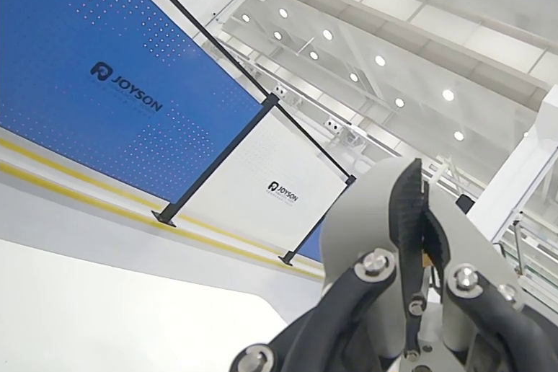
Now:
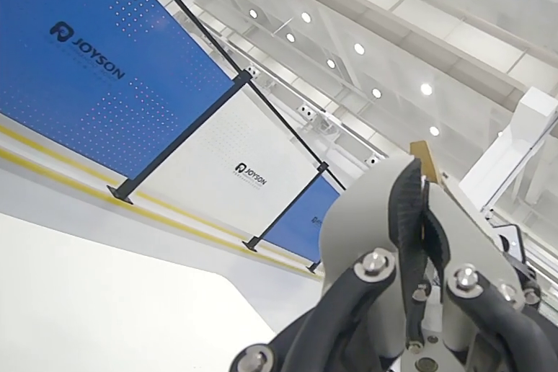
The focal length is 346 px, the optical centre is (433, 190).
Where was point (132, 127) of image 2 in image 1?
[171, 154]
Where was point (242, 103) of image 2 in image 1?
[271, 124]
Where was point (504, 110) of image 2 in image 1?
[528, 110]
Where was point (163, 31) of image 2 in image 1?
[194, 61]
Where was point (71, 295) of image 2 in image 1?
[121, 326]
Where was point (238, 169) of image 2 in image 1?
[270, 188]
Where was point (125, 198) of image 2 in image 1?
[169, 222]
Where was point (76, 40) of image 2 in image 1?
[115, 77]
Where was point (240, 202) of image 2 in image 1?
[274, 219]
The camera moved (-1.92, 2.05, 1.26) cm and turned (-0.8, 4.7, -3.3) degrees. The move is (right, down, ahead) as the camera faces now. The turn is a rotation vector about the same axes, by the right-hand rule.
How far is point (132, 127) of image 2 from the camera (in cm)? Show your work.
Match in image 1: (171, 154)
Lens distortion: too large to triangulate
Depth ~ 189.8 cm
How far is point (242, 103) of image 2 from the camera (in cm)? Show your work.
Match in image 1: (271, 124)
Lens distortion: small
Corrected for the turn = (271, 124) rotated by (0.8, -4.7, 3.3) degrees = (239, 106)
Shift in x = 239 - 242 = -3 px, too small to triangulate
Depth ~ 245.3 cm
